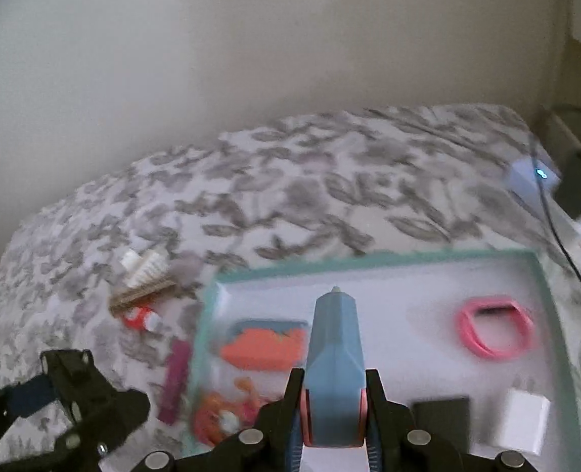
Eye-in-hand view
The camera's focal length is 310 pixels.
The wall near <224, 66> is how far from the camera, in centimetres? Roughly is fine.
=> It's about 47 centimetres away.
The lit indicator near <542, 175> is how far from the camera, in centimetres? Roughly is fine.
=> It's about 26 centimetres away.
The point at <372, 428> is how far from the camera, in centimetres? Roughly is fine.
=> It's about 8 centimetres away.
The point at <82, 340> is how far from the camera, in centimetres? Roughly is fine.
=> It's about 32 centimetres away.
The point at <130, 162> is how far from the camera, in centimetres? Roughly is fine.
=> It's about 59 centimetres away.
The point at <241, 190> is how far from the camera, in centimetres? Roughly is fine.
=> It's about 39 centimetres away.
